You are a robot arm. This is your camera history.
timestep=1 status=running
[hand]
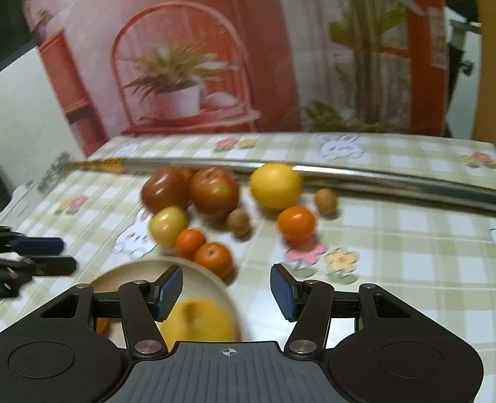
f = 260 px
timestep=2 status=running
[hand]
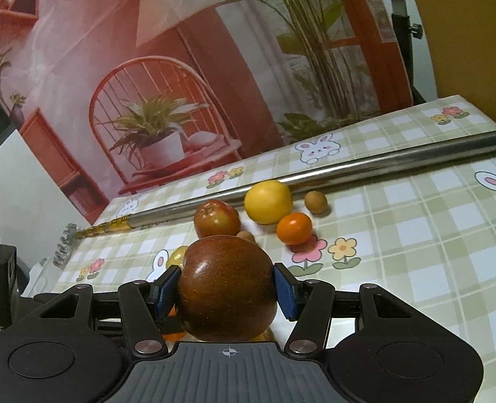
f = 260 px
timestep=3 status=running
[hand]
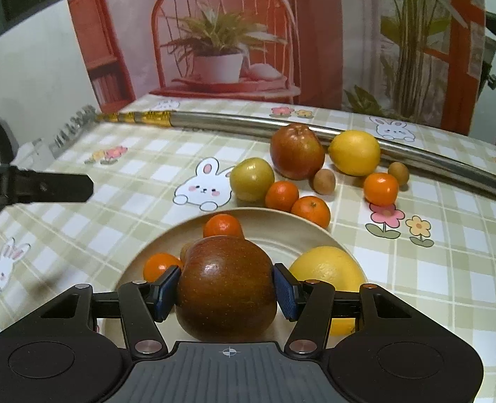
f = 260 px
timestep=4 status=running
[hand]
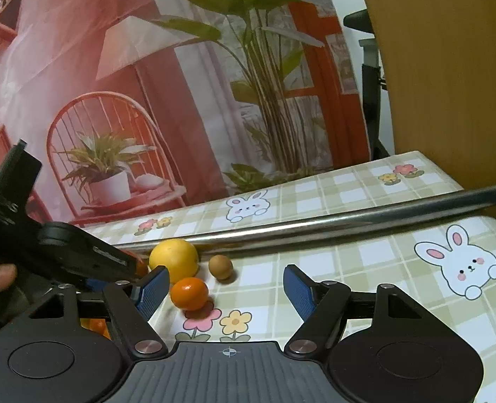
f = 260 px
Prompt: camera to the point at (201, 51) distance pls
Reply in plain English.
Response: Its depth is about 52.0 cm.

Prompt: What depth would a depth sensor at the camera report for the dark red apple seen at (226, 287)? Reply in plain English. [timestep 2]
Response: The dark red apple seen at (226, 287) sits about 10.5 cm away.

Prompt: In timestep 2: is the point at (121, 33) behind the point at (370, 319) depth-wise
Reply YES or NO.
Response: YES.

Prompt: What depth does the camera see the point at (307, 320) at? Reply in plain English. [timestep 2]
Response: Roughly 7.1 cm from the viewpoint.

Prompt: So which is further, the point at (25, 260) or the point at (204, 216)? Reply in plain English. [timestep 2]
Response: The point at (25, 260) is further away.

